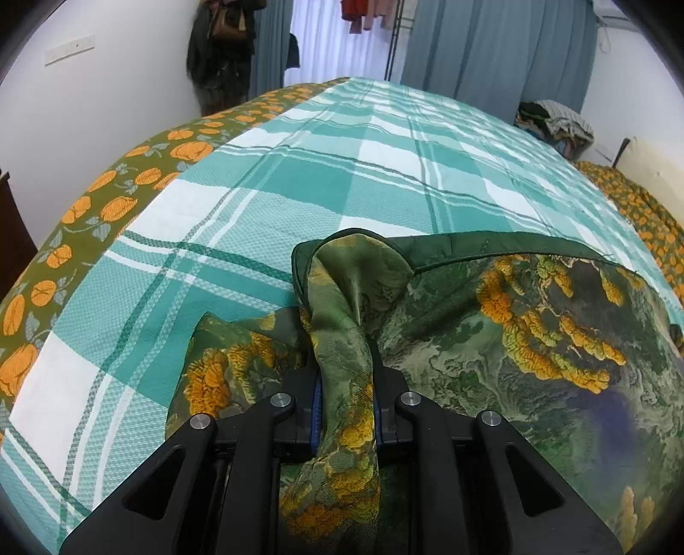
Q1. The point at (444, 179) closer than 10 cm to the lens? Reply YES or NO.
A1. NO

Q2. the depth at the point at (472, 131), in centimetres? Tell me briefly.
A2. The camera is separated from the point at (472, 131) by 57.2 cm.

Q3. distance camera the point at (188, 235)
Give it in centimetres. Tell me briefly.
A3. The z-distance from the camera to the point at (188, 235) is 16.0 cm.

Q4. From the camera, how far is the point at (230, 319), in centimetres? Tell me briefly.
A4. The estimated depth of the point at (230, 319) from the camera is 12.4 cm.

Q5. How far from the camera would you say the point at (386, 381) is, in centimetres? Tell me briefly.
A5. In camera coordinates, the point at (386, 381) has a depth of 8.4 cm.

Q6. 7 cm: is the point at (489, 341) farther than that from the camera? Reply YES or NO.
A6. YES

